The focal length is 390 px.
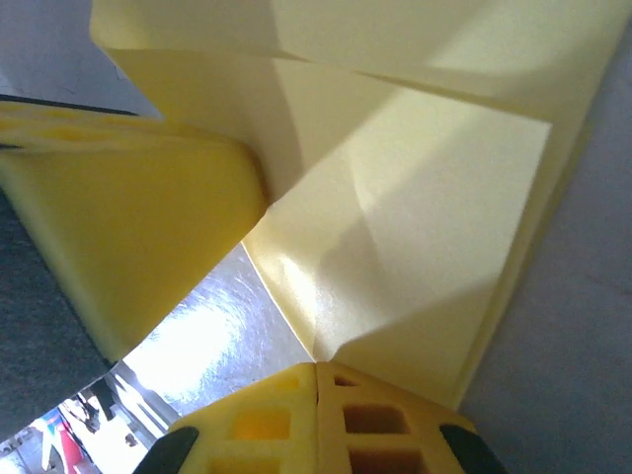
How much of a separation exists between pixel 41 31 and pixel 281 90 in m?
0.101

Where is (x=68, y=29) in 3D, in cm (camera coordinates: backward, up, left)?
(-10.5, 5.8, 6.7)

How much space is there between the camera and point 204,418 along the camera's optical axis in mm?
67

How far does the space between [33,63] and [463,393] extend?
16.4 cm

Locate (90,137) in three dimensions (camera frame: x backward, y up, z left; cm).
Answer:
(-6.2, 1.6, 3.5)

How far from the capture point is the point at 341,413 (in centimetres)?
6.7

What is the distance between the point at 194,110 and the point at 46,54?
0.079m

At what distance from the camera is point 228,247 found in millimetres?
70

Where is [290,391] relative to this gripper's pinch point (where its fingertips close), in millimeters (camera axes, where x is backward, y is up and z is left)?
(17, 5, 6)

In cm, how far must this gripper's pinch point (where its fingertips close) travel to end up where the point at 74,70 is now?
11.3

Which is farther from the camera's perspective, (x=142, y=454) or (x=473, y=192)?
(x=142, y=454)

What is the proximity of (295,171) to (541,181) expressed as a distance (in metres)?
0.039

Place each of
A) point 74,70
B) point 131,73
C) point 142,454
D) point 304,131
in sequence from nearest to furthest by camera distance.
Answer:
1. point 304,131
2. point 131,73
3. point 74,70
4. point 142,454

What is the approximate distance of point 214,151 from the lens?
65 mm

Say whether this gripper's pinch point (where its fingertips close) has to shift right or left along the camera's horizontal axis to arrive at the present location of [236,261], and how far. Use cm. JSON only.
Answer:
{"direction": "left", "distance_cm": 2.0}

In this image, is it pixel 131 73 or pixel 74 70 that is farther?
pixel 74 70

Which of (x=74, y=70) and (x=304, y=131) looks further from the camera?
(x=74, y=70)

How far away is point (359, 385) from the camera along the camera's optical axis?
0.078 m

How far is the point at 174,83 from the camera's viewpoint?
8.0 centimetres

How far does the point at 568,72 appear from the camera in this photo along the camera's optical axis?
4.0cm

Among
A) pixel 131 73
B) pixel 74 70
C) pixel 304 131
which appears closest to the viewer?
pixel 304 131

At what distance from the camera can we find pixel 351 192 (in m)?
0.064

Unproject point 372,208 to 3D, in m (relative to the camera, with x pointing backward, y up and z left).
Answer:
(-0.063, 0.005, -0.010)

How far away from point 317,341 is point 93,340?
0.047 metres

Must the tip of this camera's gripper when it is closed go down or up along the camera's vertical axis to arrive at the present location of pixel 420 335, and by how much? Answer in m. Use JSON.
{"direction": "up", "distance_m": 0.018}

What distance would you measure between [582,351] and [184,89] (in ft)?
0.267

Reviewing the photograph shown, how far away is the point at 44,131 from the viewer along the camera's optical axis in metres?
0.058
